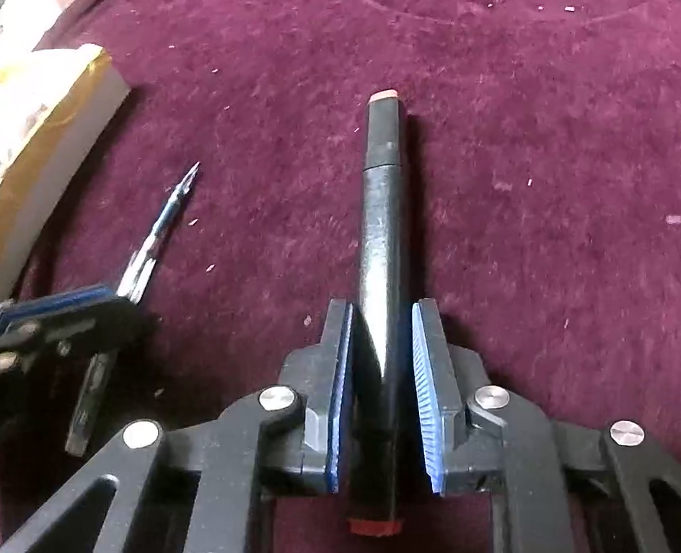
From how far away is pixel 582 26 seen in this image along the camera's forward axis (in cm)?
15.2

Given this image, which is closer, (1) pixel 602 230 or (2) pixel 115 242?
(1) pixel 602 230

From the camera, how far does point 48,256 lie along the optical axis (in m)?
0.192

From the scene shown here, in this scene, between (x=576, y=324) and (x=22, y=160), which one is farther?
(x=22, y=160)

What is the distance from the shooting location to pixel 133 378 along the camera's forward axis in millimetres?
151

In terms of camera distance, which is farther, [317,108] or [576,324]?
[317,108]

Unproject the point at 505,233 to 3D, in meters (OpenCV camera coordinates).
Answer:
(0.051, -0.013, 0.130)

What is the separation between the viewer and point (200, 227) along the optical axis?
169 millimetres

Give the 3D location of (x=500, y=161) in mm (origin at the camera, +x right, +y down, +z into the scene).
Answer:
(54, -38, 140)

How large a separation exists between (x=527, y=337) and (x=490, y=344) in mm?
11

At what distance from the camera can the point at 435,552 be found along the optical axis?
4.02 inches

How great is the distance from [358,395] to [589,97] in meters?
0.133

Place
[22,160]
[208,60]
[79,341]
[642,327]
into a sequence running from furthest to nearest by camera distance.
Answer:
[208,60] > [22,160] > [79,341] > [642,327]

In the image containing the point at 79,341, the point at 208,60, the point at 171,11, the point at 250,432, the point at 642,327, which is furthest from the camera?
the point at 171,11

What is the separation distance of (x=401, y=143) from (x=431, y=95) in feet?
0.114

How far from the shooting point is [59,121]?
19.0 cm

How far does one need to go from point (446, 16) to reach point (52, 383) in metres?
0.245

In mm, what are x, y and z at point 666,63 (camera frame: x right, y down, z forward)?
(135, -84, 132)

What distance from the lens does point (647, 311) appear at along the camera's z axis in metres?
0.107

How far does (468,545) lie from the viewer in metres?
0.100

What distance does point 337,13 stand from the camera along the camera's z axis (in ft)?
0.658

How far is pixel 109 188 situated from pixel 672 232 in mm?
239

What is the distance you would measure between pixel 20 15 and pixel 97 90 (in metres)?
1.693
